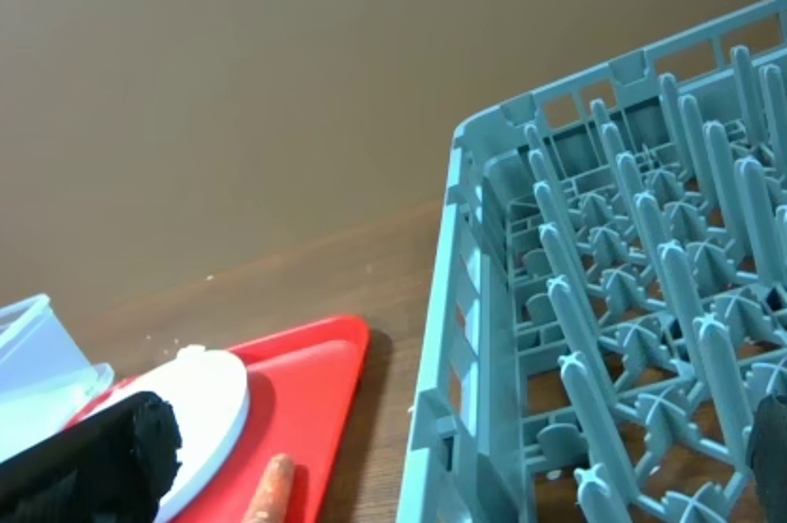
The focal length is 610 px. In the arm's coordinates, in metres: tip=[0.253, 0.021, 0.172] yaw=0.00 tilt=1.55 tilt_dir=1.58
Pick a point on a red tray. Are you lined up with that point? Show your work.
Red tray: at (305, 360)
Going straight down, the gripper lands: below the image
Offset right in the image: about -0.213 m
Offset up in the image: about 0.308 m
Image right, in the arm's axes = (cos(yaw), sin(yaw)) = (cos(0.00), sin(0.00)) = (1.000, 0.000)
Image up, in the arm's axes = (-sin(yaw), cos(yaw)) = (0.000, 1.000)
Move = offset right * image right + offset up * image up = -0.213 * (1.000, 0.000) + 0.308 * (0.000, 1.000) = (-0.213, 0.308) m
Goal = tip + move = (0.253, 0.021) + (-0.213, 0.308) = (0.040, 0.329) m
Distance to move = sqrt((-0.213)^2 + 0.308^2) = 0.374 m
Lined up (within 0.02 m)? 0.374 >= 0.02, so no
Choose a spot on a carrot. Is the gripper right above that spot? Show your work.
Carrot: at (281, 473)
Going straight down, the gripper lands: below the image
Offset right in the image: about -0.188 m
Offset up in the image: about 0.182 m
Image right, in the arm's axes = (cos(yaw), sin(yaw)) = (cos(0.00), sin(0.00)) = (1.000, 0.000)
Image up, in the arm's axes = (-sin(yaw), cos(yaw)) = (0.000, 1.000)
Move = offset right * image right + offset up * image up = -0.188 * (1.000, 0.000) + 0.182 * (0.000, 1.000) = (-0.188, 0.182) m
Goal = tip + move = (0.253, 0.021) + (-0.188, 0.182) = (0.065, 0.203) m
Distance to move = sqrt((-0.188)^2 + 0.182^2) = 0.262 m
Lined up (within 0.02 m)? 0.262 >= 0.02, so no
